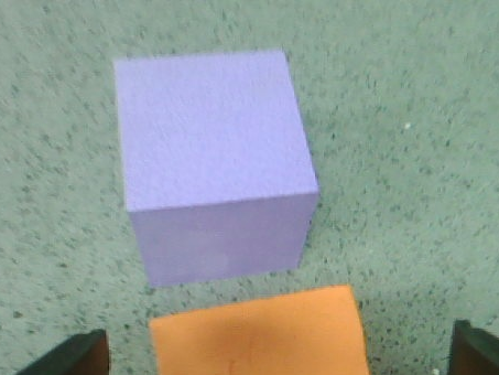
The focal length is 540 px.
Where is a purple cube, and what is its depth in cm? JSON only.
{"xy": [221, 184], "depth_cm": 17.1}
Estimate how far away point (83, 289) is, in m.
0.214
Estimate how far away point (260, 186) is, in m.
0.172
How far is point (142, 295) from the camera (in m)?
0.215
